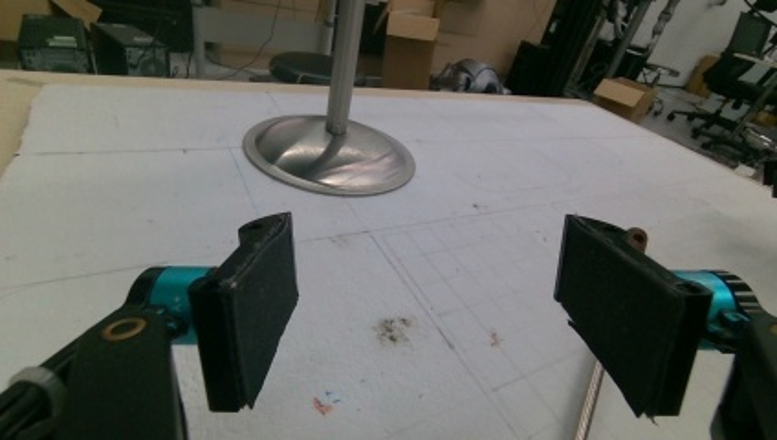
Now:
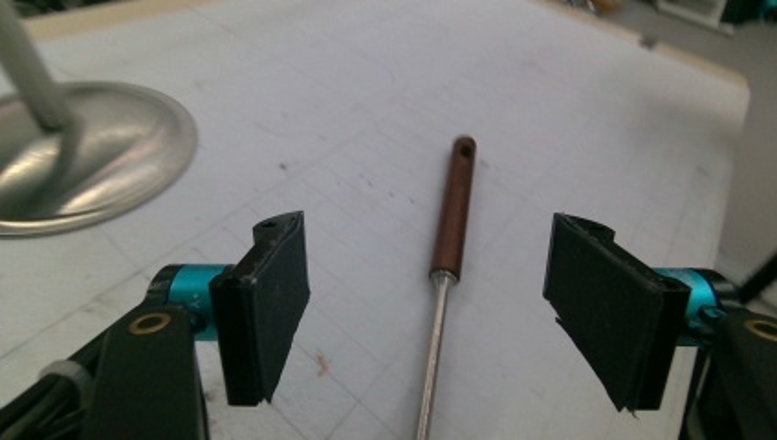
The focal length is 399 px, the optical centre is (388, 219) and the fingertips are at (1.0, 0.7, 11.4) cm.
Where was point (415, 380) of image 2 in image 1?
[575, 379]
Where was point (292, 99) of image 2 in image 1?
[486, 168]
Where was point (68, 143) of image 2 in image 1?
[333, 145]
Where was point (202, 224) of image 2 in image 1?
[412, 220]
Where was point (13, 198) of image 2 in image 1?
[294, 162]
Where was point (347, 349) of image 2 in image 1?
[516, 337]
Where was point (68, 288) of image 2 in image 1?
[321, 224]
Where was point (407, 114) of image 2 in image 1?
[581, 204]
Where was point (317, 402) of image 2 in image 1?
[488, 362]
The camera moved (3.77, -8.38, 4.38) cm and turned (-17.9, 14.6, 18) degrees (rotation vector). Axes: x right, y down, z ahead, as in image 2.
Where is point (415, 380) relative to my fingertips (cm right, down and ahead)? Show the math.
Match in image 1: (575, 379)
Lens distortion: small
Without the rotation = (575, 379) rotated by (17.9, -14.6, -18) degrees = (473, 199)
Shift in y = 199 - 380 = -181 px
Pixels from centre = 199 - 219 = -20 px
Depth = (focal length * move down - pixels from centre * move ahead) / shift = (399 * (-8.38) - (-20) * 4.38) / (-181) = (-3343.62 - (-87.6)) / (-181) = -3256.02 / (-181) = 18.0 cm
Right of the camera = (x - centre x) * depth / focal length = (415 - 388) * 18.0 / 399 = 1.2 cm
Down from the camera = (y - centre y) * depth / focal length = (380 - 219) * 18.0 / 399 = 7.3 cm
Offset = (right, down, depth) - fingertips = (1.2, 7.3, 18.0) - (1.0, 0.7, 11.4) = (0.2, 6.6, 6.6) cm
Is that point where the fingertips would close? no
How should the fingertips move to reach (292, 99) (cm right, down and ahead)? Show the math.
Match in image 1: (486, 168)
Lens distortion: small
Without the rotation = (486, 168) rotated by (17.9, -14.6, -18) degrees = (345, 21)
Shift in y = 21 - 99 = -78 px
Pixels from centre = 21 - 219 = -198 px
Depth = (focal length * move down - pixels from centre * move ahead) / shift = (399 * (-8.38) - (-198) * 4.38) / (-78) = (-3343.62 - (-867.24)) / (-78) = -2476.38 / (-78) = 31.7 cm
Right of the camera = (x - centre x) * depth / focal length = (292 - 388) * 31.7 / 399 = -7.6 cm
Down from the camera = (y - centre y) * depth / focal length = (99 - 219) * 31.7 / 399 = -9.5 cm
Offset = (right, down, depth) - fingertips = (-7.6, -9.5, 31.7) - (1.0, 0.7, 11.4) = (-8.6, -10.2, 20.3) cm
Is that point where the fingertips would close? no
